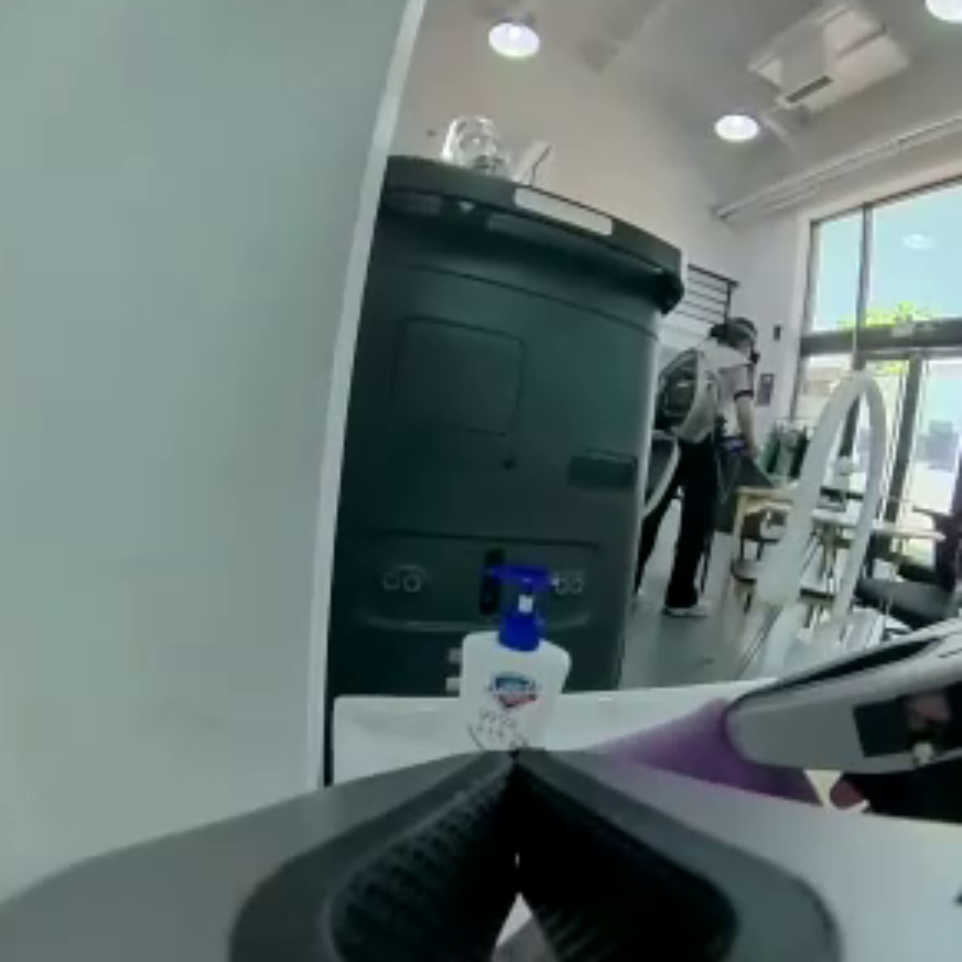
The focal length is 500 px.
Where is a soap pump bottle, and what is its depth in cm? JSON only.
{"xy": [510, 682], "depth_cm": 32.2}
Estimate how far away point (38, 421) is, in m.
0.135
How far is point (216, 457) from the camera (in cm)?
15.6
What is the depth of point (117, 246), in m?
0.133
